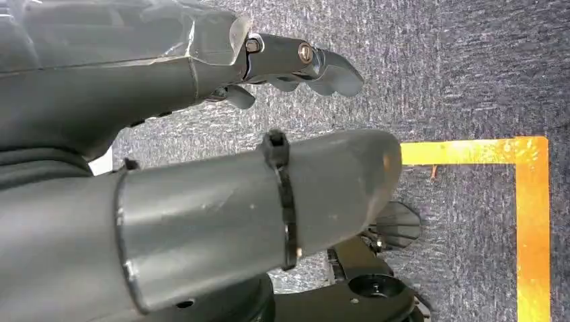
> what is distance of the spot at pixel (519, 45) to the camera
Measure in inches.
I'd say 18.4 in.
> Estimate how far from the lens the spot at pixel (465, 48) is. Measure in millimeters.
The camera is 501 mm from the spot at pixel (465, 48).
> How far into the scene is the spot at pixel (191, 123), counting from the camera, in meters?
It's about 0.824 m away.
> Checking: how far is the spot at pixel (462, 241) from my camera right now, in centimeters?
Its depth is about 51.9 cm.
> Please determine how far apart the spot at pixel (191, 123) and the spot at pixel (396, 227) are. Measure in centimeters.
60.5 cm
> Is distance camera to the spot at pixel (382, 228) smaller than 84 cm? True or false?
True.
